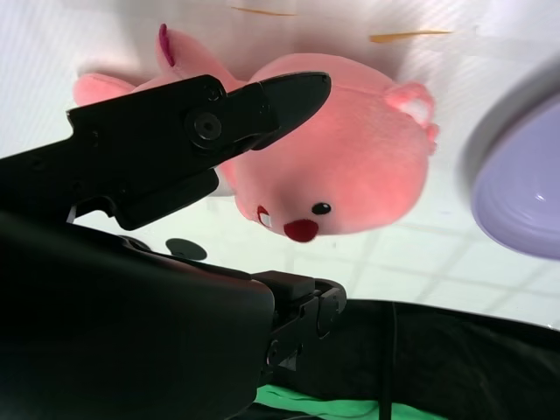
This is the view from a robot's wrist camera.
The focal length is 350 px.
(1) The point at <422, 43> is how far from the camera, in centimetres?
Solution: Approximately 20.5 cm.
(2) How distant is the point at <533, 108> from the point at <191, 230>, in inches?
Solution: Approximately 14.0 in.
